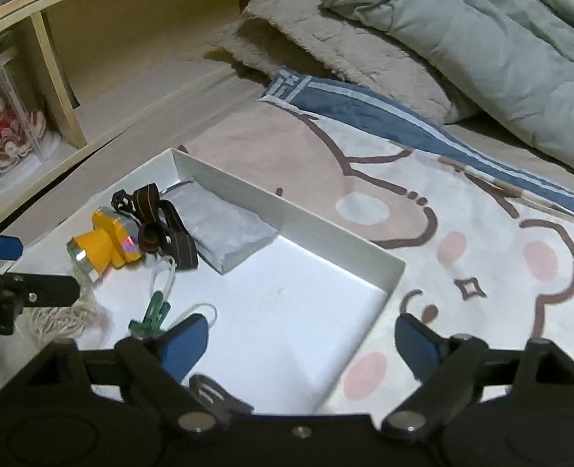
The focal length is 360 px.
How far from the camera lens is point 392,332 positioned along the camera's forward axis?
30.5 cm

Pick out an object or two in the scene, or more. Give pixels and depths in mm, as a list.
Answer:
- cartoon bear blanket [464,233]: 361 mm

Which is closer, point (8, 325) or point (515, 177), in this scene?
point (8, 325)

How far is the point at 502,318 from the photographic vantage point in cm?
28.8

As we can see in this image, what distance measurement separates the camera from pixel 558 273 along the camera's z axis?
296mm

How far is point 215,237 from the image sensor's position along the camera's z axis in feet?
1.190

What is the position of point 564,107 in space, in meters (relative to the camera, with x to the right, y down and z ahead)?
(0.434, -0.200, 0.412)

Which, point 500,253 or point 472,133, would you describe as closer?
point 500,253

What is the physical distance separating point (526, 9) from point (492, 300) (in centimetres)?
57.0

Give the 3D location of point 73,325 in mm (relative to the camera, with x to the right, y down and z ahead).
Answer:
(-205, 88, 291)

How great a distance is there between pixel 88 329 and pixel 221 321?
0.446ft

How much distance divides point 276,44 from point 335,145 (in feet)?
0.942

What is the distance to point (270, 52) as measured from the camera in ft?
2.038

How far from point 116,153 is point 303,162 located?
0.314 metres

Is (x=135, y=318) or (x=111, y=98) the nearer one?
(x=135, y=318)

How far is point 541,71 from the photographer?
1.395 ft

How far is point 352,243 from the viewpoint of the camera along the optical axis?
0.329 meters

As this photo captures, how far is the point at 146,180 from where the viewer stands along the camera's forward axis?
414 millimetres
